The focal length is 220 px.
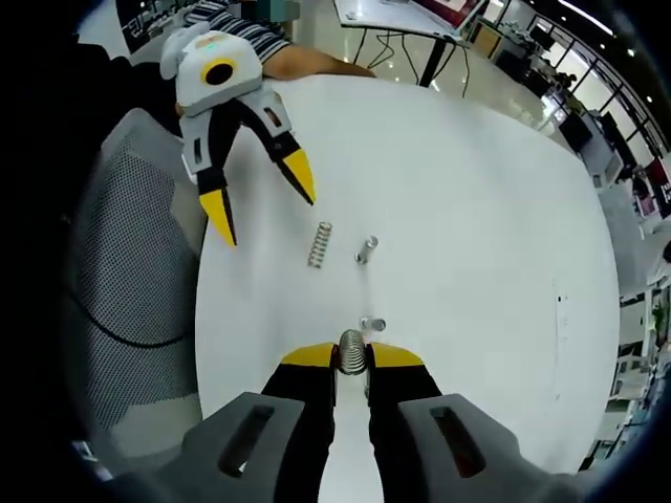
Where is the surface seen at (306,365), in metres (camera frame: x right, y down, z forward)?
(-0.015, 0.049, 0.084)

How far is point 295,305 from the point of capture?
232 millimetres

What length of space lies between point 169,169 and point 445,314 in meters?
0.39

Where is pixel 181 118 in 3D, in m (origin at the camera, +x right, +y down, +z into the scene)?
(-0.143, -0.116, 0.132)

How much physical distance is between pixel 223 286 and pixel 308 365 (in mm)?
194

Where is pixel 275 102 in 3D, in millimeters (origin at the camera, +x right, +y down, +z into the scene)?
(-64, -138, 168)

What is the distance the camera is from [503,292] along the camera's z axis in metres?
0.25

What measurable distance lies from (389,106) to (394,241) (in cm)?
27.8

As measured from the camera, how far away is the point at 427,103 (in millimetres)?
372

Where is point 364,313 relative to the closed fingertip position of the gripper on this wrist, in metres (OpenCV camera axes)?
(0.019, 0.009, 0.109)

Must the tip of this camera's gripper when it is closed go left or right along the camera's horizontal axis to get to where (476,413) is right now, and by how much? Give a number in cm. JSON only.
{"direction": "right", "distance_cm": 3.5}

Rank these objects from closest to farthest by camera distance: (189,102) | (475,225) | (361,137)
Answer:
(189,102), (475,225), (361,137)

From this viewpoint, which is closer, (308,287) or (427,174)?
(308,287)

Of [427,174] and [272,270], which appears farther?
[427,174]

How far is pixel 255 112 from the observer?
0.16m

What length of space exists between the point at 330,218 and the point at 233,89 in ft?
0.60

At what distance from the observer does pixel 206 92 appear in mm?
115

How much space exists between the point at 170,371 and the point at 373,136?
17.15 inches

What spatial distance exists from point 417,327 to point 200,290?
0.858 ft

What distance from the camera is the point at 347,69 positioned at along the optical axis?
402mm

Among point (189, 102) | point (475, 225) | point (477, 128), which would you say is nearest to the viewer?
point (189, 102)

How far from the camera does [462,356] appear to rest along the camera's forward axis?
0.730 feet

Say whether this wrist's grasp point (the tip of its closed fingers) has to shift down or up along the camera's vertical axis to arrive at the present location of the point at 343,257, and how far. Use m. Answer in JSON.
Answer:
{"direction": "up", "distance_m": 0.053}

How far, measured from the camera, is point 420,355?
0.22m

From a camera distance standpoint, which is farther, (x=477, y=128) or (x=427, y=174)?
(x=477, y=128)

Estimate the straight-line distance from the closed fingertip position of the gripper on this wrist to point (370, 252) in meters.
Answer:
0.10

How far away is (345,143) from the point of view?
0.31 metres
